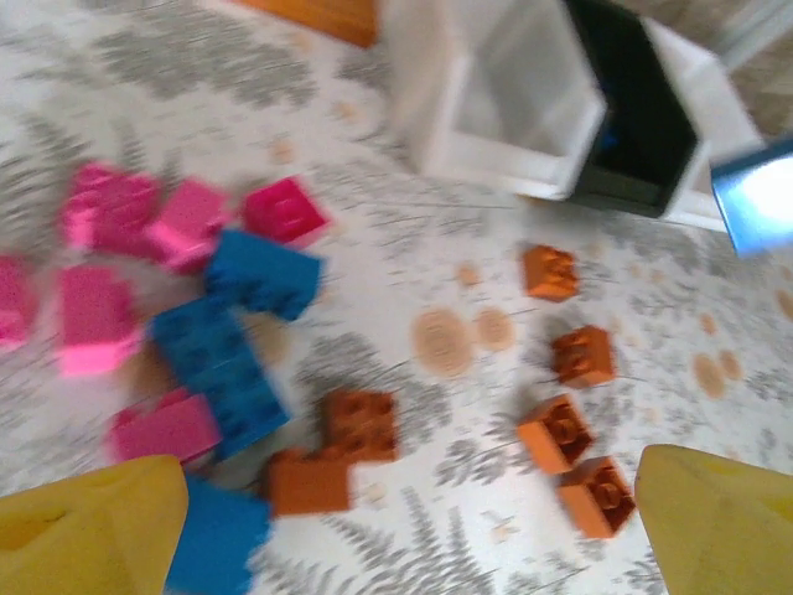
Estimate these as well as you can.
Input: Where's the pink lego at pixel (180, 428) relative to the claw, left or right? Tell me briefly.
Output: Should be left.
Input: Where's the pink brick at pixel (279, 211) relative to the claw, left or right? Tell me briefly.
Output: Should be left.
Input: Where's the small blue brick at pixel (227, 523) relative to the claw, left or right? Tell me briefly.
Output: Should be left.
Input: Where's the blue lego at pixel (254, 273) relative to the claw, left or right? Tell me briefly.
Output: Should be left.
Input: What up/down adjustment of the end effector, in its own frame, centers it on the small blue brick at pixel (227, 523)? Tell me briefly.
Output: Approximately 69 mm down.
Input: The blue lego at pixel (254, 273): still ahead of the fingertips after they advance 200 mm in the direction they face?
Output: No.
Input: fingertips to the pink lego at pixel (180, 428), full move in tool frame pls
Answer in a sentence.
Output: The gripper should go 80 mm left, 43 mm down and 62 mm forward.
